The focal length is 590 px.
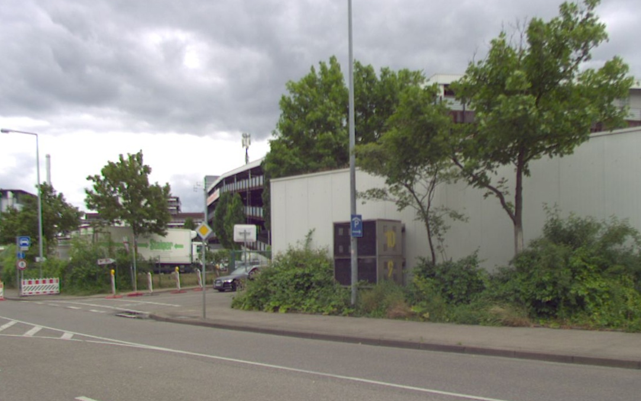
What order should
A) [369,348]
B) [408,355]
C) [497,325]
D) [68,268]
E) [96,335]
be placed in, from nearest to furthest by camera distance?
1. [408,355]
2. [369,348]
3. [497,325]
4. [96,335]
5. [68,268]

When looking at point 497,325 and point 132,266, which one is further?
point 132,266

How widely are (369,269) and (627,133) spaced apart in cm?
814

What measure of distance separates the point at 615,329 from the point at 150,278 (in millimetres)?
34221

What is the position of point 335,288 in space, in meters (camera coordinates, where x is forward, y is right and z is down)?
(18.65, 0.47, 2.72)

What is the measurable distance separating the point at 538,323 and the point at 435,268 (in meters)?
3.75

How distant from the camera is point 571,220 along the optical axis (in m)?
15.7

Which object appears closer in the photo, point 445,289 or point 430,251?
point 445,289

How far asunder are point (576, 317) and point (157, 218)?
33.4 m

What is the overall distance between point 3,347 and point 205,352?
173 inches

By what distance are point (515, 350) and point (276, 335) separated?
5.80 metres

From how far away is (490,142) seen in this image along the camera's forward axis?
13549 mm

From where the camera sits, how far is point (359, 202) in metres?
20.4

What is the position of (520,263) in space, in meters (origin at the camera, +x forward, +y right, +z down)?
(16.51, 5.65, 1.73)

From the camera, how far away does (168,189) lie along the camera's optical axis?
134 feet

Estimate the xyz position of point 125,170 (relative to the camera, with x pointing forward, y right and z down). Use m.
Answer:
(39.16, -12.69, -1.82)

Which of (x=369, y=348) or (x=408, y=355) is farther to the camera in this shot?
(x=369, y=348)

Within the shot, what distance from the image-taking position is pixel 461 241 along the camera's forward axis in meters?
17.8

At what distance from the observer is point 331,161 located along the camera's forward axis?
2623 centimetres

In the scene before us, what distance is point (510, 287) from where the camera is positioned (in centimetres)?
1361

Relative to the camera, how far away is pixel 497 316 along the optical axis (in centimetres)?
1333

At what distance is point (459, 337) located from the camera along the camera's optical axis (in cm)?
1144

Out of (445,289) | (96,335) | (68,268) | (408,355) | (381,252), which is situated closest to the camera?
(408,355)
